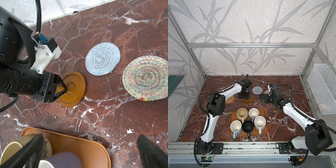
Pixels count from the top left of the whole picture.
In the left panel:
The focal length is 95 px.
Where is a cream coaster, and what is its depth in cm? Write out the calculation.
Position in the image: (149, 77)
Opposite edges: (145, 55), (153, 100)
Size in pixels = sqrt((153 - 145)^2 + (100 - 55)^2) = 46 px
Actual size ≈ 10.3 cm
Distance = focal length * actual size / size in pixels = 95 * 10.3 / 46 = 21.3 cm
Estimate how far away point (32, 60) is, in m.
0.163
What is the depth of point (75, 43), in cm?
36.3
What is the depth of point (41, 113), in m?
0.334
